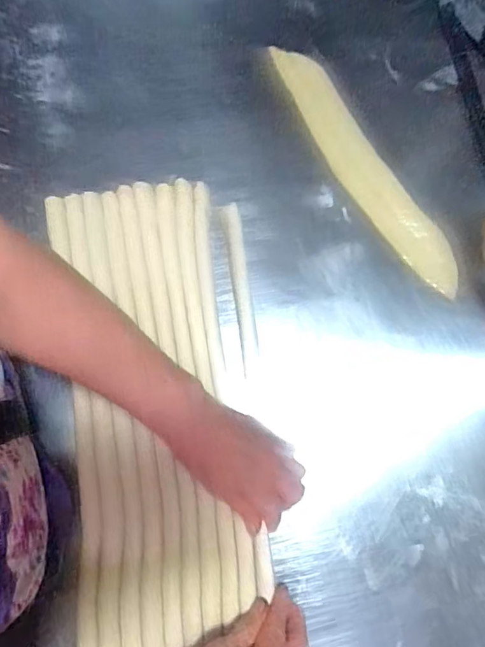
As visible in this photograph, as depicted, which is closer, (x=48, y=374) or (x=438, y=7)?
(x=48, y=374)

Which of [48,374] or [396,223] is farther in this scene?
[396,223]

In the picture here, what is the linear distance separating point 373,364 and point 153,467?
0.807 feet

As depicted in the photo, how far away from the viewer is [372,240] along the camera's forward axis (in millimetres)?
514

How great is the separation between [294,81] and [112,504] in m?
0.503

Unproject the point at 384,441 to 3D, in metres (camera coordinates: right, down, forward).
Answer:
(0.144, 0.120, 0.471)

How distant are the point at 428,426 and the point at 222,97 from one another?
44.7 centimetres

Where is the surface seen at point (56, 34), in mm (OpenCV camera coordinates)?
(-231, -360, 577)

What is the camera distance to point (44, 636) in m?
0.408

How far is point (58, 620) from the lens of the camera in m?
0.413

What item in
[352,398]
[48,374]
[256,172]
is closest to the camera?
[48,374]

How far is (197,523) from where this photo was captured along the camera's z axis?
1.374ft

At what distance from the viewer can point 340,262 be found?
1.662 ft

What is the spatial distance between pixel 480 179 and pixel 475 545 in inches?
15.53

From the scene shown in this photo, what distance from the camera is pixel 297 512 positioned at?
449 millimetres

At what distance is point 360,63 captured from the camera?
582 mm

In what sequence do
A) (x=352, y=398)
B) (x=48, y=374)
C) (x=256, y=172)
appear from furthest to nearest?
(x=256, y=172), (x=352, y=398), (x=48, y=374)

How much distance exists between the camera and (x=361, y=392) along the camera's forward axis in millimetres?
484

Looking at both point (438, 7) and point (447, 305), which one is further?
point (438, 7)

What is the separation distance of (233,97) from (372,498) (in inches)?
18.85

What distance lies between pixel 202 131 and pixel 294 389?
321mm

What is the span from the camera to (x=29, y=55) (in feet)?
1.865

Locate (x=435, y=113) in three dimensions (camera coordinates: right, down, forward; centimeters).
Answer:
(23.2, -25.3, 55.7)
